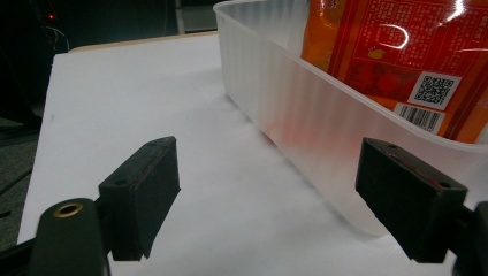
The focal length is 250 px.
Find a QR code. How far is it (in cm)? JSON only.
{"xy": [436, 90], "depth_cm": 18.6}
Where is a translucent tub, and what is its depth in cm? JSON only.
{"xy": [299, 108], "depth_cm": 18.1}
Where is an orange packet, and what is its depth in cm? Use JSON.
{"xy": [403, 52], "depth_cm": 18.5}
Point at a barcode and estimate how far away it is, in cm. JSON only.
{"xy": [420, 116], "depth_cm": 19.6}
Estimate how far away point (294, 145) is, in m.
0.21
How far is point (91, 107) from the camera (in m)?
0.27
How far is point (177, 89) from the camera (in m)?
0.30
